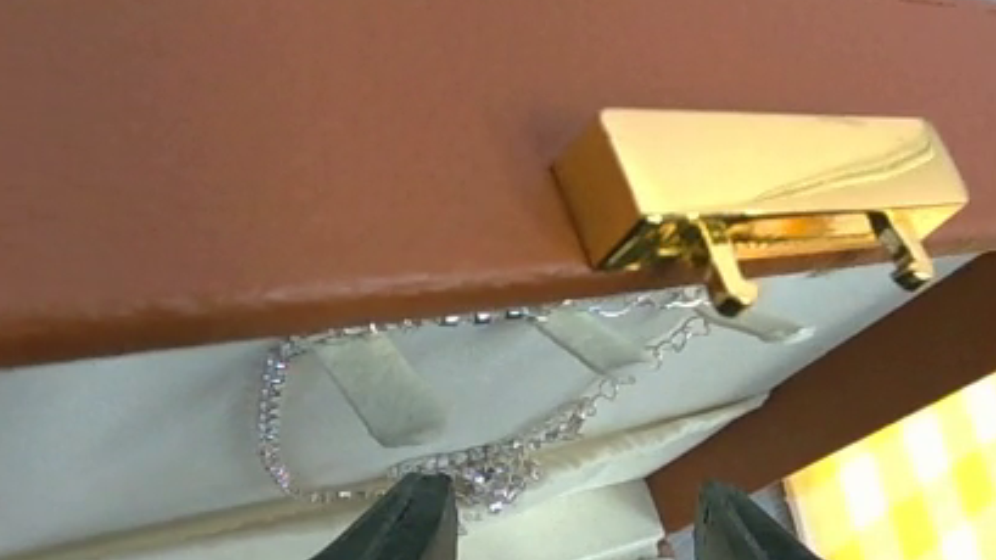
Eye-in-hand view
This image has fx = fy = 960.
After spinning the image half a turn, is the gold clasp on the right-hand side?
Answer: no
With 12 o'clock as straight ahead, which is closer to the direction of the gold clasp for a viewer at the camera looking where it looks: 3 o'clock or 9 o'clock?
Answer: 3 o'clock
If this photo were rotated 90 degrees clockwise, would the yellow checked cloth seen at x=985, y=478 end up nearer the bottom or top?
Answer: bottom
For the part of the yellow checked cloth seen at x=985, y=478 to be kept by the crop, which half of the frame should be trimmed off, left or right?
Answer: left
